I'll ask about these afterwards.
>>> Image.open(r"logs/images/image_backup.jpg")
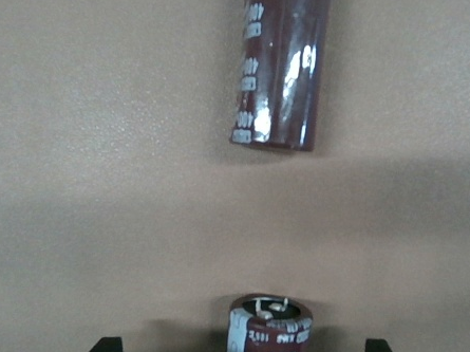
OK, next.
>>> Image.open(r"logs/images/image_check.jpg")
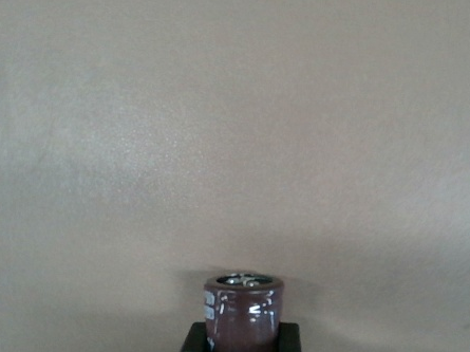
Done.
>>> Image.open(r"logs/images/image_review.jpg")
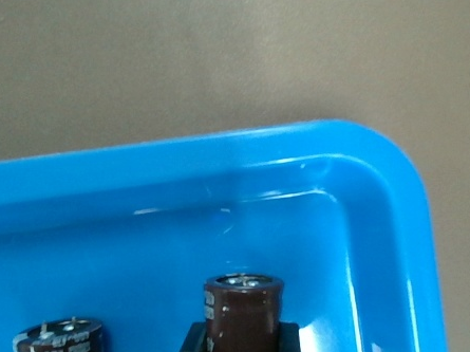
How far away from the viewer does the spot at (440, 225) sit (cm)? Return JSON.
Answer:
{"estimate_cm": 17.4}
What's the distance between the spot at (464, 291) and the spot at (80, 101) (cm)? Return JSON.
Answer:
{"estimate_cm": 18.5}
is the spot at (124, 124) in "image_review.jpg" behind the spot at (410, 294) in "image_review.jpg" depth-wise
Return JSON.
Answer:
{"estimate": true}
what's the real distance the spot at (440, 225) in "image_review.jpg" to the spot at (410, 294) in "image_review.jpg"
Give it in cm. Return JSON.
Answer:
{"estimate_cm": 4.8}
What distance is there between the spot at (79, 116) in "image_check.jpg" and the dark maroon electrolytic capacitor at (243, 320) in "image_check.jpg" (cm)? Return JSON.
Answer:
{"estimate_cm": 11.1}
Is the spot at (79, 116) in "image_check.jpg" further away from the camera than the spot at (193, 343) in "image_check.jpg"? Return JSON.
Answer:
{"estimate": true}
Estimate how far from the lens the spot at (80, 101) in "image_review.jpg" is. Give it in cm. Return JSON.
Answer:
{"estimate_cm": 17.6}
